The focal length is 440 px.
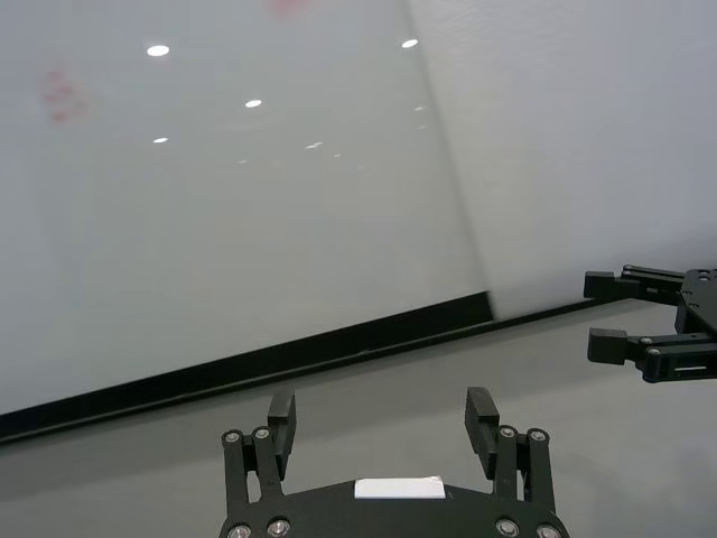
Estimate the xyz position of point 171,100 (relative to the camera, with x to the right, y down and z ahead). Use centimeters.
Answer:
(-25.2, -24.0, 60.7)

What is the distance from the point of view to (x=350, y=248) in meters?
0.633

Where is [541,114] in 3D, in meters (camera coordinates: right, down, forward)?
(0.276, -0.233, 0.641)

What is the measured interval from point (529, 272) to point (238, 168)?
1.460 feet

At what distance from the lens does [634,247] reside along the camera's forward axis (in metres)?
0.674

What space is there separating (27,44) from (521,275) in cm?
75.8

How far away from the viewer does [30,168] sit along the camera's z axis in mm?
632

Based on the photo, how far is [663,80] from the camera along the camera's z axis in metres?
0.622

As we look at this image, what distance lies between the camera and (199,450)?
1.907 ft

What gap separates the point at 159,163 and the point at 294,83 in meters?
0.221

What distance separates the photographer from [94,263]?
2.154ft

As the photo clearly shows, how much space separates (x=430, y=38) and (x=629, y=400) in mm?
502

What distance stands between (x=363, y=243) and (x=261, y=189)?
0.540 ft

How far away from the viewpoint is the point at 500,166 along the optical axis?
0.612 metres

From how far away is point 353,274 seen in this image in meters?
0.641

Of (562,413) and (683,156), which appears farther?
(683,156)

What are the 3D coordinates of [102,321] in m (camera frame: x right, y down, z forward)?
(-0.388, 0.074, 0.676)

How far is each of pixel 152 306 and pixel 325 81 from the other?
0.415 m

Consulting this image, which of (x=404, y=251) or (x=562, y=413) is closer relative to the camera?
(x=562, y=413)

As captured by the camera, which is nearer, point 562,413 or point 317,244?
point 562,413

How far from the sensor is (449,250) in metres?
0.628
